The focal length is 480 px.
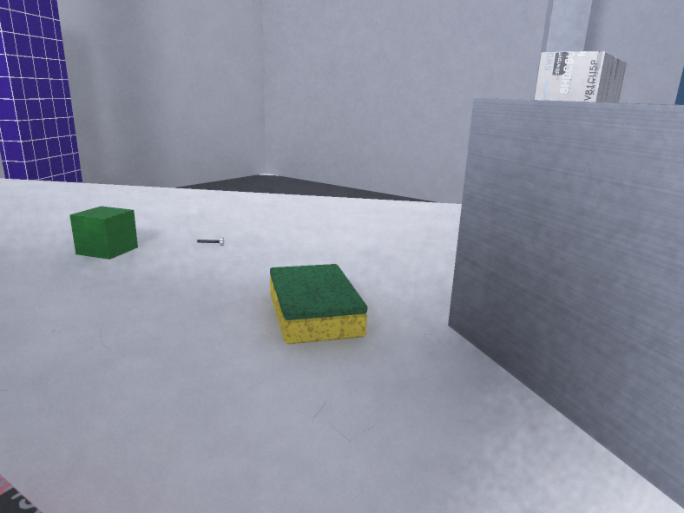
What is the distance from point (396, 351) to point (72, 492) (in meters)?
0.204

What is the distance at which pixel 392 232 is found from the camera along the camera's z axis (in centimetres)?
62.8

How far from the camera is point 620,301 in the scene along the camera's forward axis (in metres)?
0.234

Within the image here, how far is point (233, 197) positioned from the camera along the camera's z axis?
0.798m

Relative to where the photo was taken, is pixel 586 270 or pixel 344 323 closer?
pixel 586 270

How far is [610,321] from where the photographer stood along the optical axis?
24.0 cm

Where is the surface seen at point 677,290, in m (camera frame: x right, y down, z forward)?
(0.145, 0.015, 0.208)

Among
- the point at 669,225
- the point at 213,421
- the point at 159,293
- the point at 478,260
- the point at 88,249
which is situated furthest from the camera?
the point at 88,249

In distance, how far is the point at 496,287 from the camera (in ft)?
1.049

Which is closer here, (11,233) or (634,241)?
(634,241)

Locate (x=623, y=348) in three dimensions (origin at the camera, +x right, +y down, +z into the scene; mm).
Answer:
(138, 45, 235)

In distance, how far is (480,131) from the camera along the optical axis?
32.0 cm

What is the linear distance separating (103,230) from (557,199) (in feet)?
1.386

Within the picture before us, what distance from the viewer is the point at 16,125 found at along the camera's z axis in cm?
134.1

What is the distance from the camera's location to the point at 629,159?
0.730ft

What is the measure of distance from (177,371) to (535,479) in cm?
21.3

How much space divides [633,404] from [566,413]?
0.046 metres
